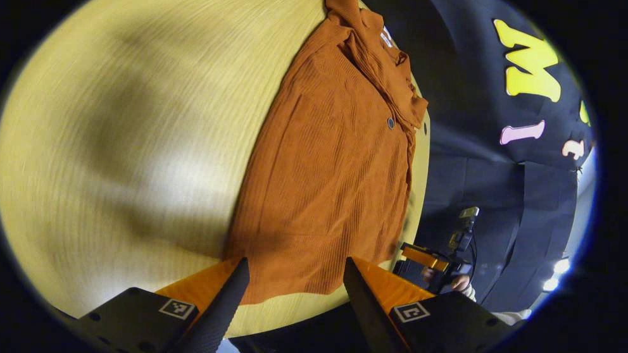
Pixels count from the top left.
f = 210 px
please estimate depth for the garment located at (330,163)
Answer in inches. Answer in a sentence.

From the viewpoint of this photo, the garment located at (330,163) is 8.9 in away.

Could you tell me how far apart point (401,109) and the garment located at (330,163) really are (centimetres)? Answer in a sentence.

The actual distance between point (401,109) and the garment located at (330,163) is close to 25.4 cm.

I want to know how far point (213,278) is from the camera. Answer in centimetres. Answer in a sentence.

The range from the camera to point (213,278) is 9.9 cm.

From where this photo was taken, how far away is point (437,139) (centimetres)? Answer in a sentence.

The range from the camera to point (437,139) is 90.5 cm.

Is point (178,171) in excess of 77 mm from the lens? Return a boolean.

True

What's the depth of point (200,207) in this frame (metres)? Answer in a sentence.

The range from the camera to point (200,207) is 0.137 m.

